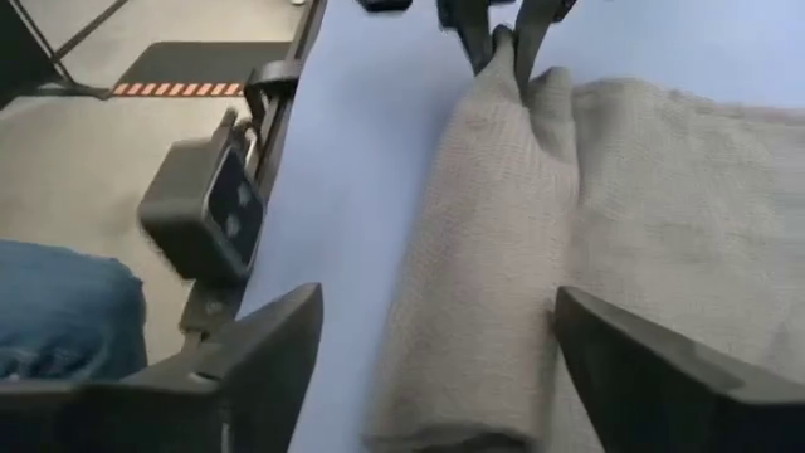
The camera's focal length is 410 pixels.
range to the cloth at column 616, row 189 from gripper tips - 149 mm
